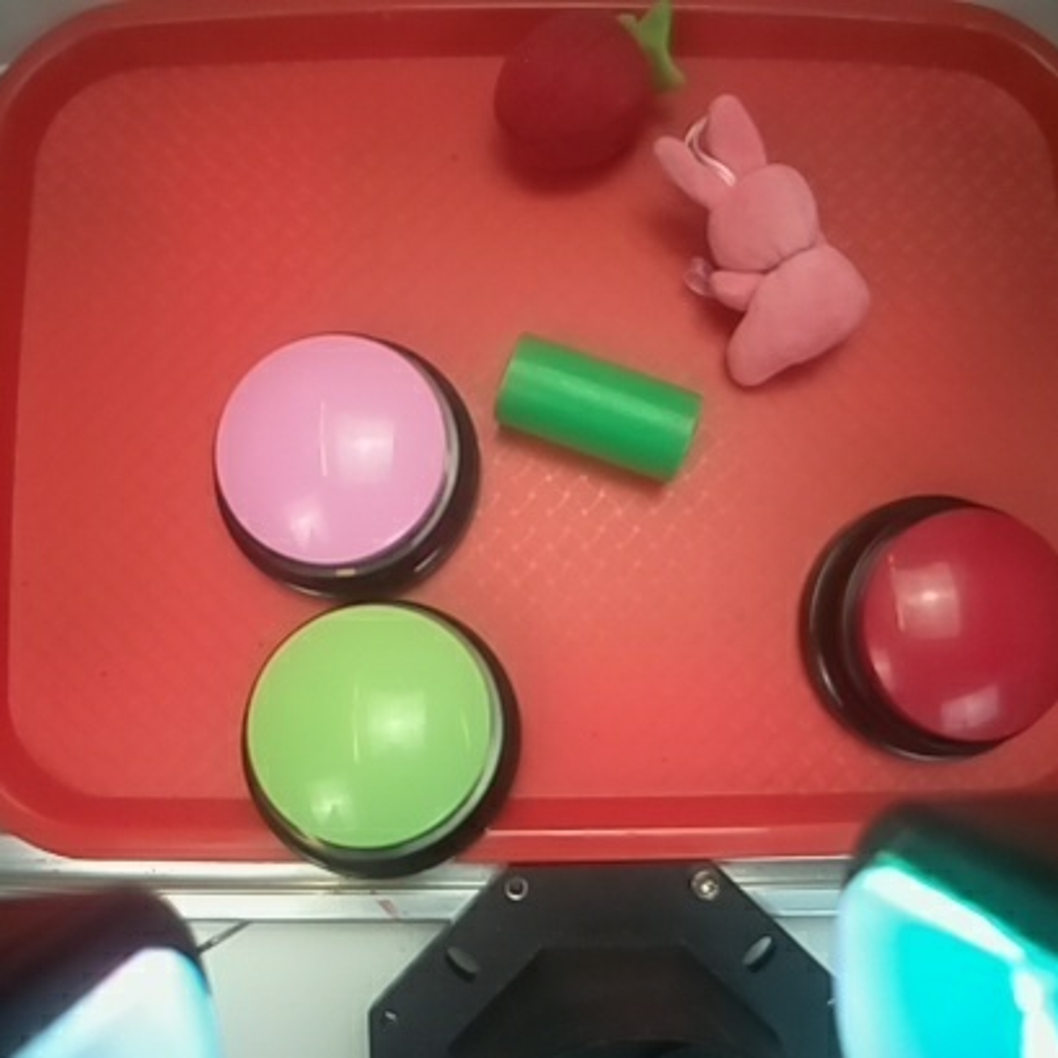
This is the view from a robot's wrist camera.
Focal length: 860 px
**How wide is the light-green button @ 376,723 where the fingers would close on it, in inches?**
3.0 in

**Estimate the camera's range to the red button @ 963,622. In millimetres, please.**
243 mm

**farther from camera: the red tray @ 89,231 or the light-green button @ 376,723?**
the red tray

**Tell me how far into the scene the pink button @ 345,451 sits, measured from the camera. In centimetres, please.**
25.2 cm

